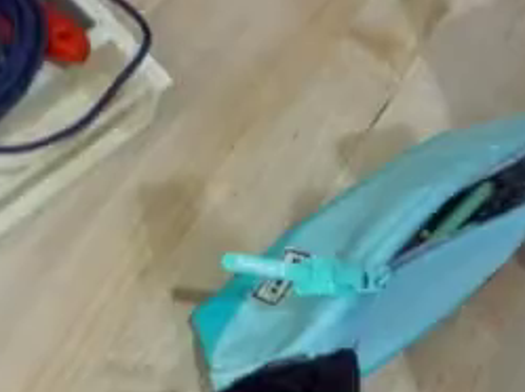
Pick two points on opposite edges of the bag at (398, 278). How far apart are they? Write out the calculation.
True size ≈ 8.7 cm
Endpoints: (347, 190), (429, 330)
Size in the image = √((429 - 347)² + (330 - 190)²) = 162 px
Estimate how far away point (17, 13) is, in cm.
33.7
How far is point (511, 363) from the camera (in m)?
0.470
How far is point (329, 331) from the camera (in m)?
0.329
